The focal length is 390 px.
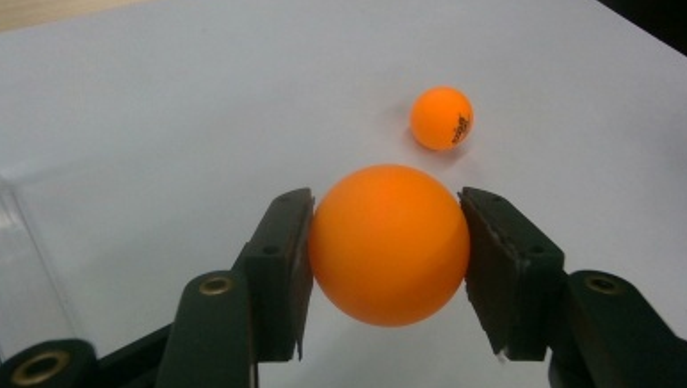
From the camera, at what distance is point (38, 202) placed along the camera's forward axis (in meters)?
0.20

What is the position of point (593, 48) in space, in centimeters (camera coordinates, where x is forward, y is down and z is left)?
(36.9, -14.1, -24.3)

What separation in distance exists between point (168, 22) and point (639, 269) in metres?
0.36

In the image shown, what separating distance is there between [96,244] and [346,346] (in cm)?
13.1

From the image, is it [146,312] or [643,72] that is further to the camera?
[643,72]

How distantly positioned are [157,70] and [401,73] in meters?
0.17

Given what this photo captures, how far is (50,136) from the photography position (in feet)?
0.71

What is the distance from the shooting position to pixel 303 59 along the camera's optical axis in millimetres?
286

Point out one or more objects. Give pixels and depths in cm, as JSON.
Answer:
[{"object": "orange ball", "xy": [387, 244], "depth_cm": 7.1}]

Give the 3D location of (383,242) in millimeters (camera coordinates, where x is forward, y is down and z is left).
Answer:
(71, 9, -7)

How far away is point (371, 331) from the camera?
19.0 centimetres

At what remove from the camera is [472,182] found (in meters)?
0.25

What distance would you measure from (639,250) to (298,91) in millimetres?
250

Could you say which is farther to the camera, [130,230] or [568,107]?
[568,107]

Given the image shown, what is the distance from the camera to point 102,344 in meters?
0.17

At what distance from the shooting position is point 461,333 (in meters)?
0.20

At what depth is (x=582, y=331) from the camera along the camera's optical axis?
0.06 metres

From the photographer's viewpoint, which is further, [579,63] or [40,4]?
[579,63]
